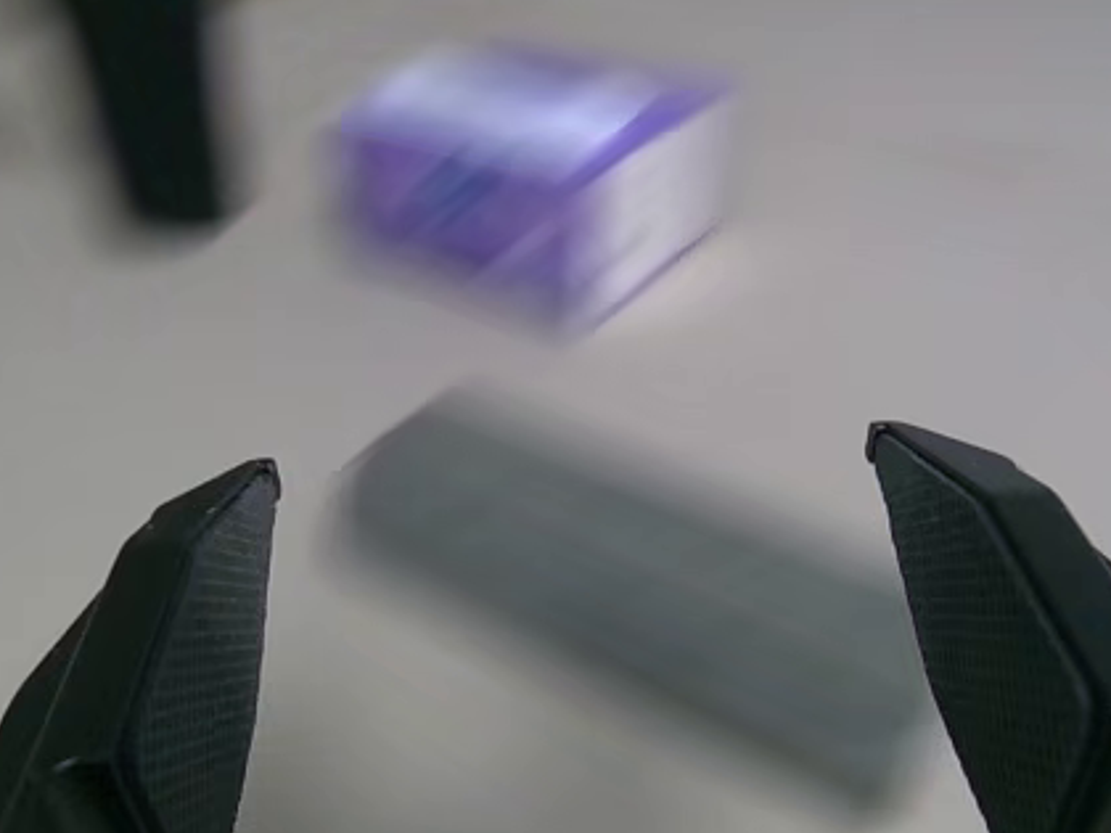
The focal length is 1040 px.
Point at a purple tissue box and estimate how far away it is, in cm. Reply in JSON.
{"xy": [543, 175], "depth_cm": 35.7}
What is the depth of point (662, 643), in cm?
23.2
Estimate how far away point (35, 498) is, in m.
0.316
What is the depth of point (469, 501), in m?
0.261
